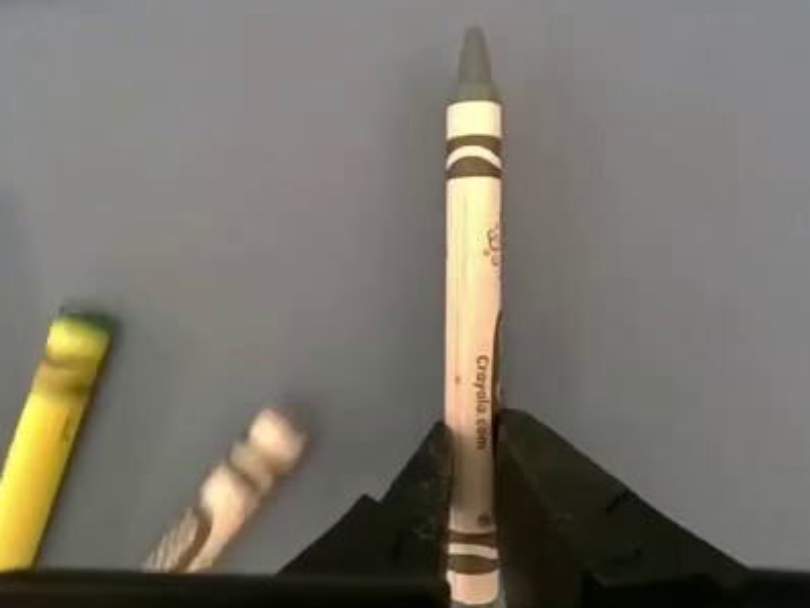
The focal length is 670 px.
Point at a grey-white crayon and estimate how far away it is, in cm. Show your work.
Location: (473, 257)
Edges: (473, 27), (473, 606)
Apparent size = 606 − 27 = 579 px
Physical size ≈ 9.0 cm
Distance from the camera = focal length × physical size / apparent size = 670 × 9.0 / 579 = 10.4 cm
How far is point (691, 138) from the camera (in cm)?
11.1
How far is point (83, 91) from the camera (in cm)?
11.1
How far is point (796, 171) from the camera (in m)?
0.110
